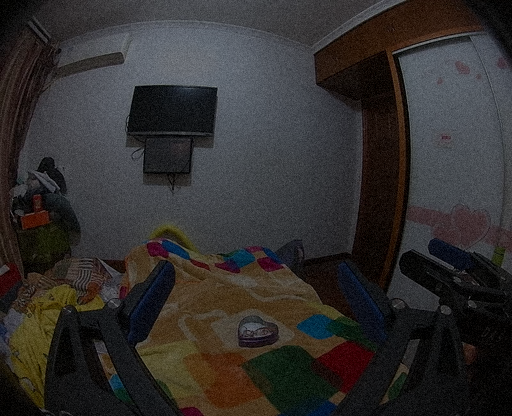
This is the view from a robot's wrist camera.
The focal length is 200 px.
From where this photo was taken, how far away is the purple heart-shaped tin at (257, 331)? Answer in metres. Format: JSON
{"value_m": 0.412}
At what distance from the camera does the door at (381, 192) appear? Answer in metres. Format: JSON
{"value_m": 1.822}
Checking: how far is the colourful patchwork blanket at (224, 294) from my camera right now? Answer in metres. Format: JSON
{"value_m": 0.554}
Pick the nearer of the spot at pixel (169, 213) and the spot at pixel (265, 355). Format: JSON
{"value": "spot at pixel (265, 355)"}
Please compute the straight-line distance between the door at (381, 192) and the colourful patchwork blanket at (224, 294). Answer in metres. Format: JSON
{"value_m": 1.967}
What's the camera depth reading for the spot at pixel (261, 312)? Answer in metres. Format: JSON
{"value_m": 0.512}
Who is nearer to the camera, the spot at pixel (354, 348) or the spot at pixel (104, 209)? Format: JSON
{"value": "spot at pixel (354, 348)"}
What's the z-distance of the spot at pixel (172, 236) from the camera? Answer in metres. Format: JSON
{"value_m": 1.536}
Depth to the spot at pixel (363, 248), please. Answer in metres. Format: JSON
{"value_m": 2.063}
